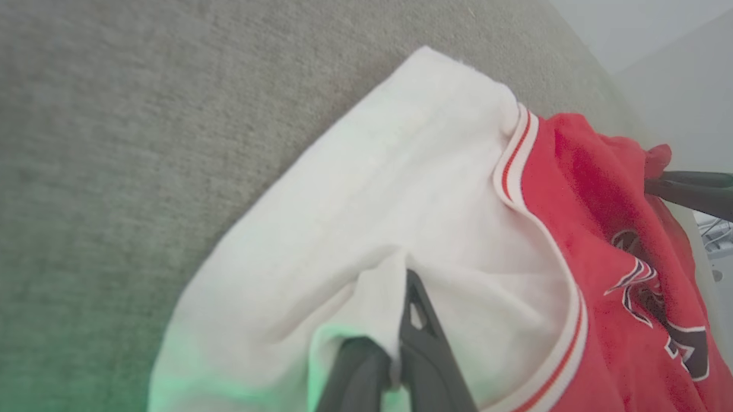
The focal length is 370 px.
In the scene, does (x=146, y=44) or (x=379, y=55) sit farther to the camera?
(x=379, y=55)

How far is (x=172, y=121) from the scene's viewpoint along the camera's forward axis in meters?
0.094

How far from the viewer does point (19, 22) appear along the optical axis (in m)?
0.083

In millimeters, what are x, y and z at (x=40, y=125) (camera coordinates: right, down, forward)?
(-66, -16, 80)

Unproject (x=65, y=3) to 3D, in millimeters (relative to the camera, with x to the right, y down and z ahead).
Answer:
(-68, -46, 89)

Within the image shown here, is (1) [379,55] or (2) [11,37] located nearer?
(2) [11,37]

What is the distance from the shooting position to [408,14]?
15.8 centimetres

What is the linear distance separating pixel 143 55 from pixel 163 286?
5.5cm

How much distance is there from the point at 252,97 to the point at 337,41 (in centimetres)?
4.0

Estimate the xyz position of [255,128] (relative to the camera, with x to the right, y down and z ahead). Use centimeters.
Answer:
(-3.0, -2.1, 10.4)

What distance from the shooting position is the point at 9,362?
0.230 ft

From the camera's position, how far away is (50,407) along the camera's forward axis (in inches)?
2.80

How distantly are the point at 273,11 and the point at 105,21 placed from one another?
45 millimetres

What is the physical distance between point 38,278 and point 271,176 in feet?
0.169

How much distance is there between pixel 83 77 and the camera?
0.087m

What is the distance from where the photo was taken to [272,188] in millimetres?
101

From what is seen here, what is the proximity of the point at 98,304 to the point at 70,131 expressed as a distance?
37 millimetres

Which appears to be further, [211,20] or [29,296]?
[211,20]

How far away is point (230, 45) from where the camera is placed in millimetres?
107

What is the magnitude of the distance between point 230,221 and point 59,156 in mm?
35

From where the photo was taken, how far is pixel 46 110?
82 millimetres
